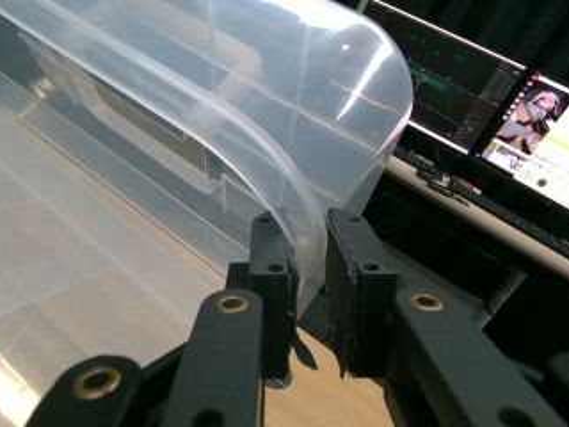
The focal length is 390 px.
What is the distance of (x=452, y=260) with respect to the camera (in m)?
1.847

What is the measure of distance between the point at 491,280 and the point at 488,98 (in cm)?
78.0

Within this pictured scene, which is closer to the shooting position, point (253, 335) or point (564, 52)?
point (253, 335)

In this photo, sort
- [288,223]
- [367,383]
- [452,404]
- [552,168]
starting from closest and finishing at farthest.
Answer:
[452,404] < [288,223] < [367,383] < [552,168]

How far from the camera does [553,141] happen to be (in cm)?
138.1

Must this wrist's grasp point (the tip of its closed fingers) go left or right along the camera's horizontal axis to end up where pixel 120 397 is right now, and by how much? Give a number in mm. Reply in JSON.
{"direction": "left", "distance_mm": 28}

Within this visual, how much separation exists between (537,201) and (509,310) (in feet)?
2.086

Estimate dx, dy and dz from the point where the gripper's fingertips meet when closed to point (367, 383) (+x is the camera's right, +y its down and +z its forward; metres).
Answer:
(0.086, 0.183, 0.321)

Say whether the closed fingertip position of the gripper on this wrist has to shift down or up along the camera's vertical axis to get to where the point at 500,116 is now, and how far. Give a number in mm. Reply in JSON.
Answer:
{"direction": "up", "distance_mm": 361}

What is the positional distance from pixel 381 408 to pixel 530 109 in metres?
1.376

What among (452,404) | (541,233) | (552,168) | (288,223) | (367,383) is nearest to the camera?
(452,404)

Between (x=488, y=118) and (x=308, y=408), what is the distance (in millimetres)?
1406

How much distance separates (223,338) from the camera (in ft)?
0.201

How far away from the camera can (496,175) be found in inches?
58.22

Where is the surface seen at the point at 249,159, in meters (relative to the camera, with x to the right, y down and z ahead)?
(-0.009, -0.014, 0.100)

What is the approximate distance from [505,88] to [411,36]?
0.390 metres

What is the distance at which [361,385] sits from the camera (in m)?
0.427

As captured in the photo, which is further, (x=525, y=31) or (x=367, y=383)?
(x=525, y=31)

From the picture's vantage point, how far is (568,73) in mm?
1490

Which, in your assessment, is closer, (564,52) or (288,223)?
(288,223)

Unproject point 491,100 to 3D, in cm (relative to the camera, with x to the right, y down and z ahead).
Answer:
(75.6, -41.3, 142.5)

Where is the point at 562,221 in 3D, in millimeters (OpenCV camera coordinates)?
(1054, 30, 1483)

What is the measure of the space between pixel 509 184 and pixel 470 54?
511mm

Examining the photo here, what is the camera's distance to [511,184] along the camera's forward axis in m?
1.497

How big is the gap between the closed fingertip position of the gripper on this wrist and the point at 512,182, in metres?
1.600

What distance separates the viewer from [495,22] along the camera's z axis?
1486 mm

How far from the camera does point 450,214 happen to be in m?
1.015
